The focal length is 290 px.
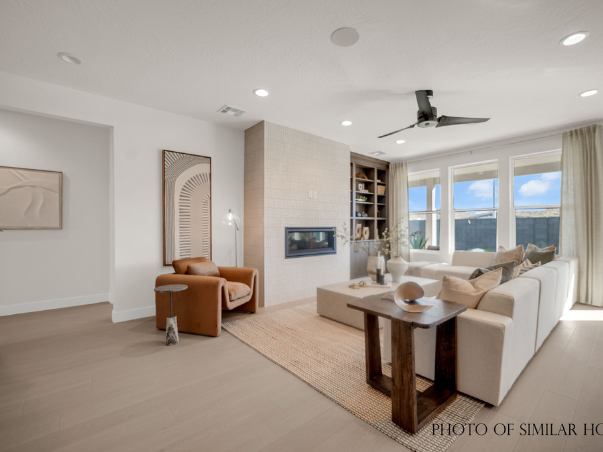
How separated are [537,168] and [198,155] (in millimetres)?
5593

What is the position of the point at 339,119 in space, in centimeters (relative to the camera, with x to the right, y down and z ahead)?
(57, -154, 418)

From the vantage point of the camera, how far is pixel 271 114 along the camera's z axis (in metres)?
4.07

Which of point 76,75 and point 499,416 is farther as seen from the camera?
point 76,75

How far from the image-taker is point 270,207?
14.4 ft

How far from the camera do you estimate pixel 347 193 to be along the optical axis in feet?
18.1

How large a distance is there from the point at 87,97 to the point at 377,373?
425cm

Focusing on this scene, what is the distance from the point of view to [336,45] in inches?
95.5

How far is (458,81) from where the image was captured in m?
2.96

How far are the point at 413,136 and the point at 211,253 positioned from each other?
3.83 m

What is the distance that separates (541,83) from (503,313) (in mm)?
2690

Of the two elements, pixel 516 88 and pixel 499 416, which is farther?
pixel 516 88

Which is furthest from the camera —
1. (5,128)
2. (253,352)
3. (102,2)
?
(5,128)

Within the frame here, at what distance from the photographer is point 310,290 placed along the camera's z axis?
4869 mm

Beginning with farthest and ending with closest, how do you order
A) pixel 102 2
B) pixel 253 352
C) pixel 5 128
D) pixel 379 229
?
pixel 379 229, pixel 5 128, pixel 253 352, pixel 102 2

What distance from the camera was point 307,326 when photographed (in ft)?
11.2

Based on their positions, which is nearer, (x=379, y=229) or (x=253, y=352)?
(x=253, y=352)

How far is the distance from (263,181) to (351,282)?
6.38 ft

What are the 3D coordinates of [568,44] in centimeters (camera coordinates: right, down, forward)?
(223, -152, 231)

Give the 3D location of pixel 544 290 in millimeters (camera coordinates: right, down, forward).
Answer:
(2194, 584, 2501)

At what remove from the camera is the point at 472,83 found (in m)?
2.99

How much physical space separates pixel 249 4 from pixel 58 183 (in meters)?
4.06

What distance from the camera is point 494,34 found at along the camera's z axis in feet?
7.29
